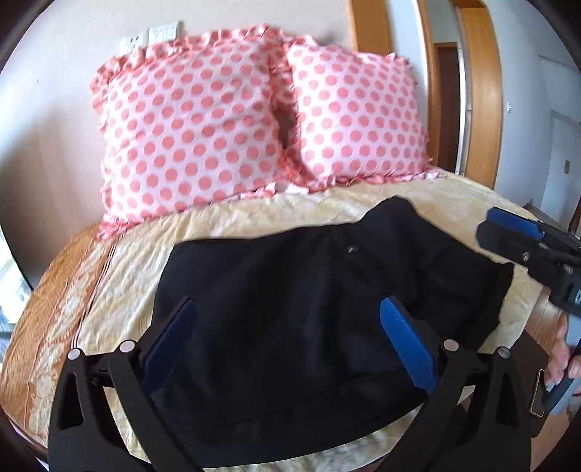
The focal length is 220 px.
- Give me the depth of pixel (126,251). (in meters) Reply in plain English.
- Somewhere near 0.322 m.
- Given pixel (156,140) and pixel (334,418), return the one farther from the camera. Reply in plain English.
- It would be pixel (156,140).
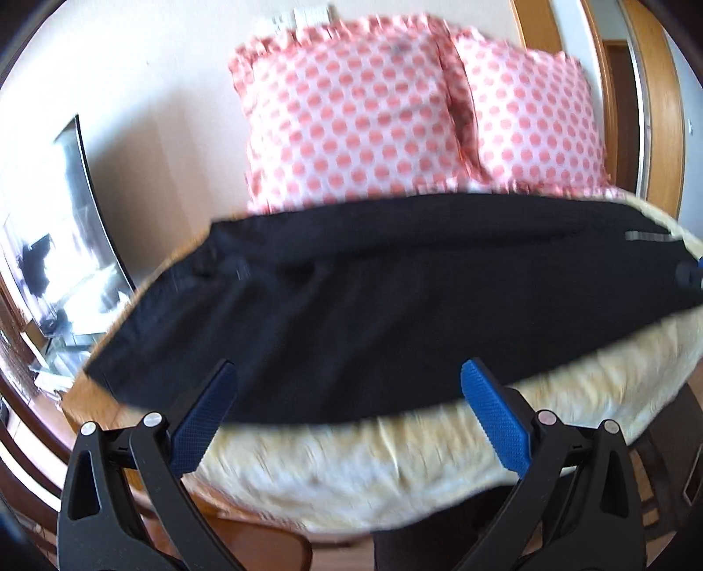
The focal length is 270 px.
- Give me the depth of pixel (572,220). (in meters) Reply in plain English.
- Somewhere near 0.270 m.
- Given pixel (378,77) and pixel (277,388), return the one farther from the camera. Reply in plain English.
- It would be pixel (378,77).
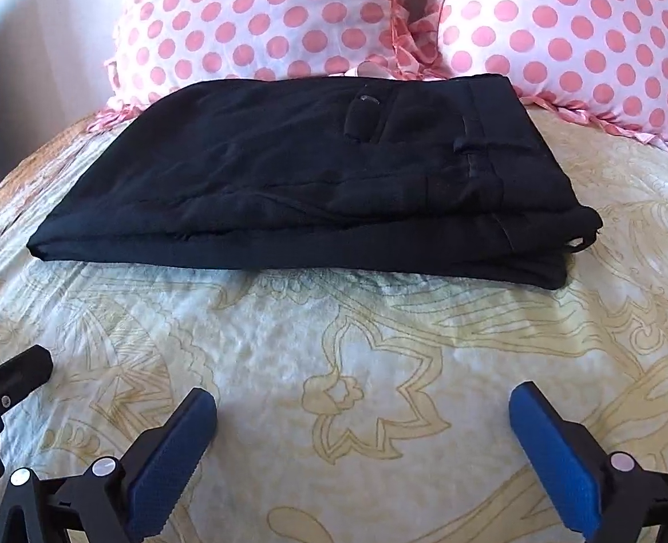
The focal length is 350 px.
- Give me the depth of pixel (338,541). (in meters) Reply in plain English.
- Somewhere near 0.076 m.
- Given pixel (487,134) and pixel (368,296), return the one farther from the camera. Reply in plain English.
- It would be pixel (487,134).
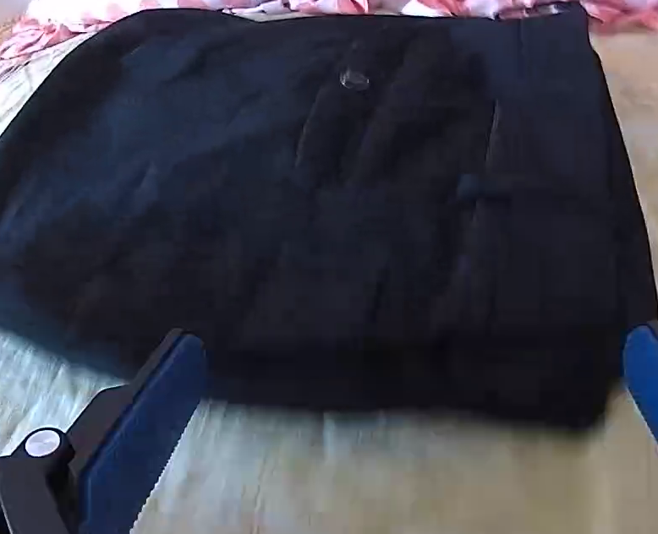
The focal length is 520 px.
- Give me the depth of pixel (200,104). (in meters) Reply in plain English.
- Somewhere near 0.241 m.
- Given pixel (550,247) and pixel (28,11), return the one farther from the camera. Reply in plain English.
- It would be pixel (28,11).
